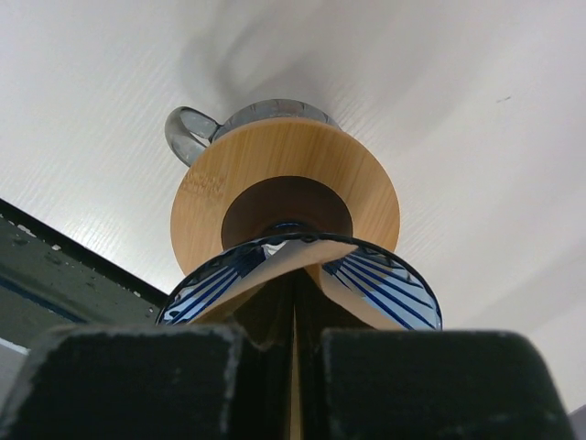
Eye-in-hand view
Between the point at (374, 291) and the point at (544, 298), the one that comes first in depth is the point at (374, 291).
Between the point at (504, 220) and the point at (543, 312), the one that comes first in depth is the point at (504, 220).
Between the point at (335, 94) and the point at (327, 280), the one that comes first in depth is the point at (327, 280).
